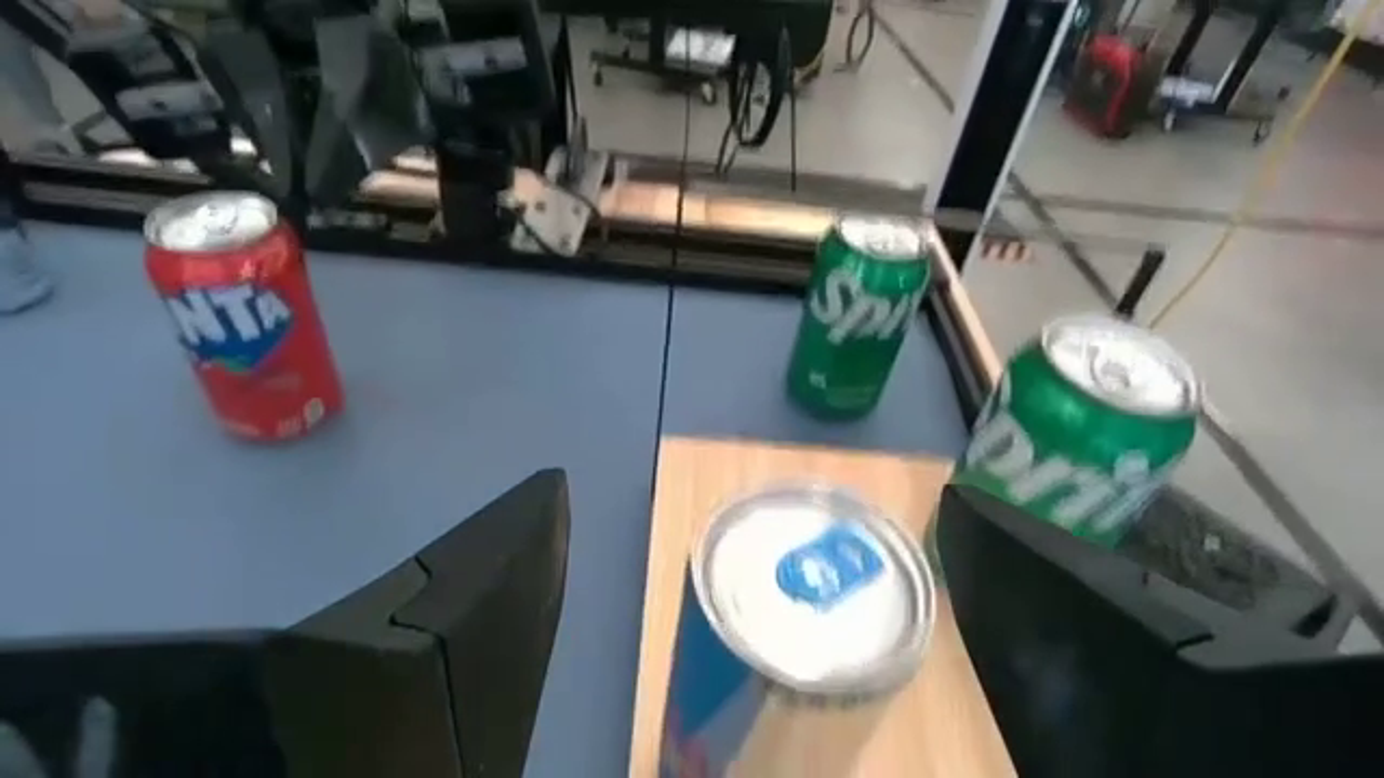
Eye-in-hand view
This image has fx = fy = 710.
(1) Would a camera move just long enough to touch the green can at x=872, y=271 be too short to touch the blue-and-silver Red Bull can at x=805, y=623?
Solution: no
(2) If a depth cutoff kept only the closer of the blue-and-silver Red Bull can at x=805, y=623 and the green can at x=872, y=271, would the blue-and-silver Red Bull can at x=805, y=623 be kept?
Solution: yes
